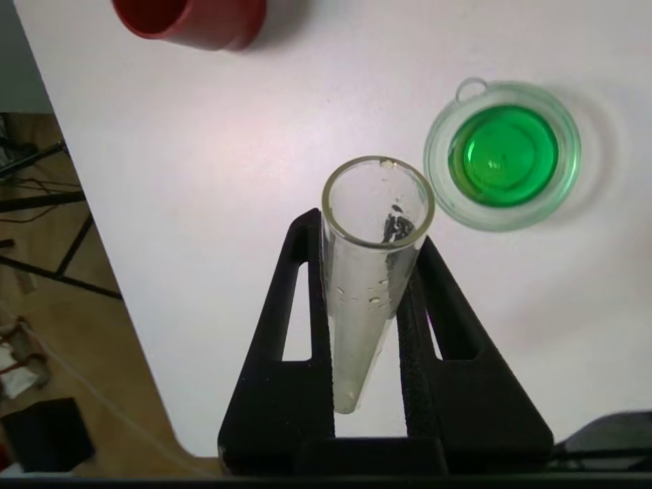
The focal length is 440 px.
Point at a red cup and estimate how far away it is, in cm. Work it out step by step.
Position in the image: (207, 24)
Edges: (125, 25), (261, 25)
Span in pixels = 261 - 125 = 136 px
Real span ~ 10.1 cm
Distance from the camera = focal length * real span / span in pixels = 440 * 10.1 / 136 = 32.7 cm
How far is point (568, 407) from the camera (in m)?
0.311
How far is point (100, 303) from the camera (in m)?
1.777
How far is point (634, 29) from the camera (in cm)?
25.5
